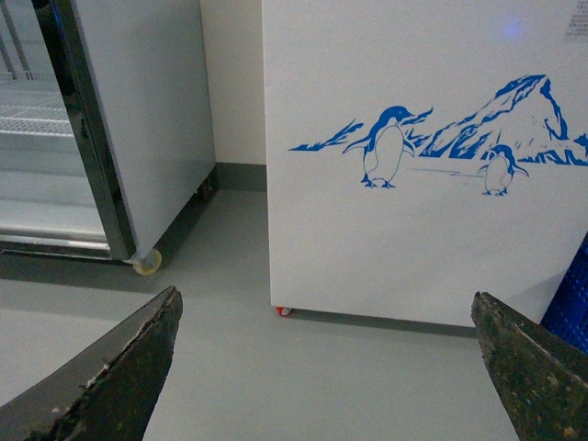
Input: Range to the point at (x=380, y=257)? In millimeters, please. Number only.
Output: 623
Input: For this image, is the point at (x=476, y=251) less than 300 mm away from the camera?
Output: Nope
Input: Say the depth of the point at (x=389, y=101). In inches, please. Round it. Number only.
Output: 19
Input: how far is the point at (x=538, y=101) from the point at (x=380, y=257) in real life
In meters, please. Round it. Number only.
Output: 0.31
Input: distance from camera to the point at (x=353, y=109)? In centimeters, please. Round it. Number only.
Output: 50
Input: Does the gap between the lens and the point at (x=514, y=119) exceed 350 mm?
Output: Yep
